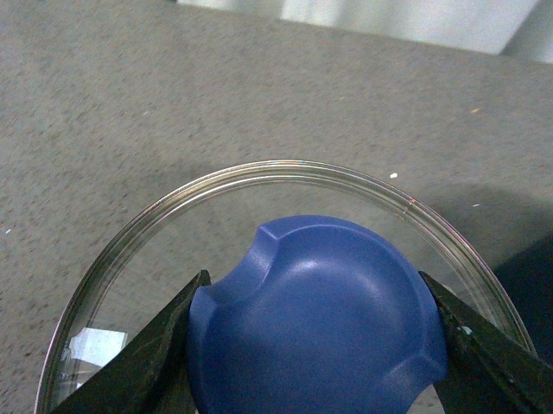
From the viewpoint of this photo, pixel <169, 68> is 37.0 cm away.
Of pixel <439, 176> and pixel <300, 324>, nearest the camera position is pixel <300, 324>.
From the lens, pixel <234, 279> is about 8.6 cm away.
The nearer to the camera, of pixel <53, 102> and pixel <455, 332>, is pixel <455, 332>.
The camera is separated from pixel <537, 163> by 34.1 cm.
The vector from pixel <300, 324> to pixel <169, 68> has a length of 36.1 cm.
